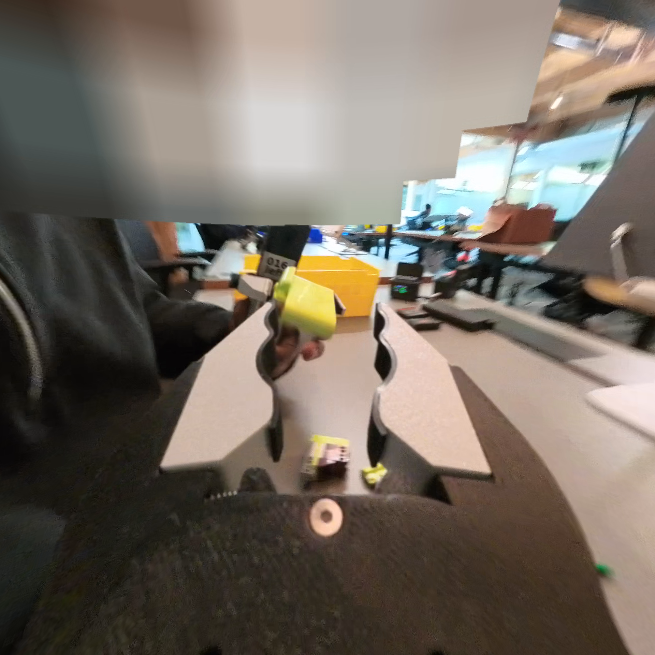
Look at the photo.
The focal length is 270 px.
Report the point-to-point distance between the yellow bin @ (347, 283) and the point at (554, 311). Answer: About 2.939 metres, straight-line.
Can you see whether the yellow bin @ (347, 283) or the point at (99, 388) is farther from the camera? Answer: It's the yellow bin @ (347, 283).
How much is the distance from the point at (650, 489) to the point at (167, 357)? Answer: Roughly 0.502 metres in a straight line.
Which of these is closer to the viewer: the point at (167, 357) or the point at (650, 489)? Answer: The point at (650, 489), I think.
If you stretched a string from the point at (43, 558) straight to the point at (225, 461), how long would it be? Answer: Estimated: 0.148 metres.
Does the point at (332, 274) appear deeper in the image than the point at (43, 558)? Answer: Yes.
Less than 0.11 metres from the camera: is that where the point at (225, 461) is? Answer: Yes.
